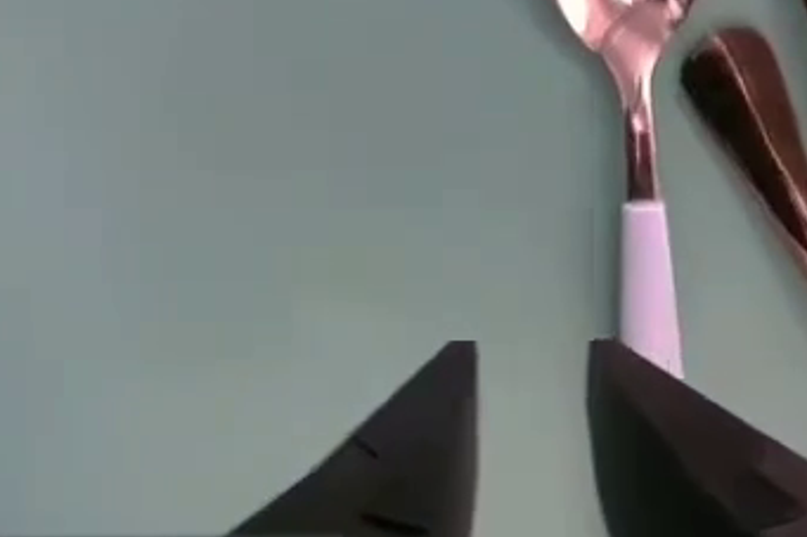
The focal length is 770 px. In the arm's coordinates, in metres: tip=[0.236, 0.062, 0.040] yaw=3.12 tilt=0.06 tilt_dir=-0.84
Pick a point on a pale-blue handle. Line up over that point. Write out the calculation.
Pale-blue handle: pixel (654, 313)
Spot straight below the gripper: (541, 261)
Offset right in the image ≈ 0.024 m
Offset up in the image ≈ -0.009 m
Image right, in the arm's axes = (cos(yaw), sin(yaw)) = (cos(3.12), sin(3.12)) = (-1.000, 0.022)
Image up, in the arm's axes = (-sin(yaw), cos(yaw)) = (-0.022, -1.000)
Move = offset right * image right + offset up * image up = 0.024 * (-1.000, 0.022) + (-0.009) * (-0.022, -1.000) = (-0.024, 0.010) m
Goal = tip + move = (0.236, 0.062) + (-0.024, 0.010) = (0.212, 0.072) m
Length of the move = sqrt((-0.024)^2 + 0.010^2) = 0.026 m
Lined up before moving (within 0.02 m)? 0.026 >= 0.02, so no
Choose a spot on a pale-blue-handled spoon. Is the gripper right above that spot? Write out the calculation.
Pale-blue-handled spoon: pixel (630, 43)
Spot straight below the gripper: (541, 261)
Offset right in the image ≈ 0.016 m
Offset up in the image ≈ 0.045 m
Image right, in the arm's axes = (cos(yaw), sin(yaw)) = (cos(3.12), sin(3.12)) = (-1.000, 0.022)
Image up, in the arm's axes = (-sin(yaw), cos(yaw)) = (-0.022, -1.000)
Move = offset right * image right + offset up * image up = 0.016 * (-1.000, 0.022) + 0.045 * (-0.022, -1.000) = (-0.017, -0.045) m
Goal = tip + move = (0.236, 0.062) + (-0.017, -0.045) = (0.219, 0.017) m
Length of the move = sqrt((-0.017)^2 + (-0.045)^2) = 0.048 m
Lined up (within 0.02 m)? 0.048 >= 0.02, so no
